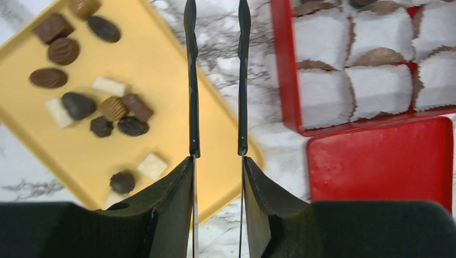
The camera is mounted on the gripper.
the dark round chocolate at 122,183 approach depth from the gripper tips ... 5cm
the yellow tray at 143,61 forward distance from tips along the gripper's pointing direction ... 16cm
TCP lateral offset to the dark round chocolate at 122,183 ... left by 12cm
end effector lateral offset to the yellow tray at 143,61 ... left by 10cm
